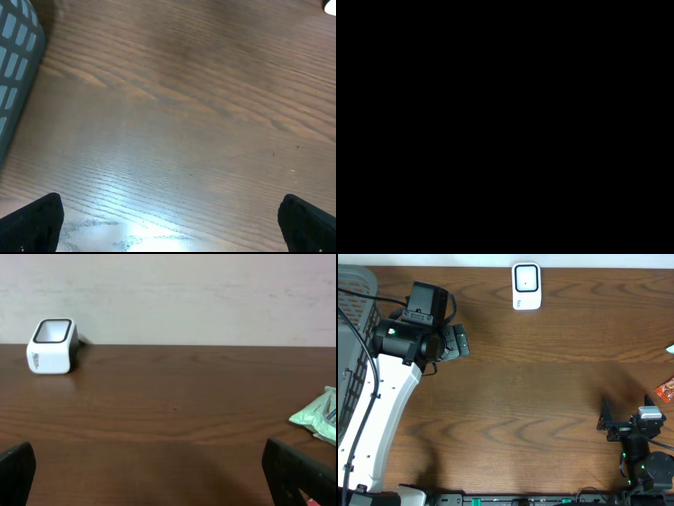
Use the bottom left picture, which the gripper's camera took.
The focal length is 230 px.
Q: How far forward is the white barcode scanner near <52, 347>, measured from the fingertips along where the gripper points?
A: 368 mm.
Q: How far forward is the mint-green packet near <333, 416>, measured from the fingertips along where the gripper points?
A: 208 mm.
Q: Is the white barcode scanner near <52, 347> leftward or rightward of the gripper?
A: Left.
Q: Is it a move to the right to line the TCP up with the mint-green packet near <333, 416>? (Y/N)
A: Y.
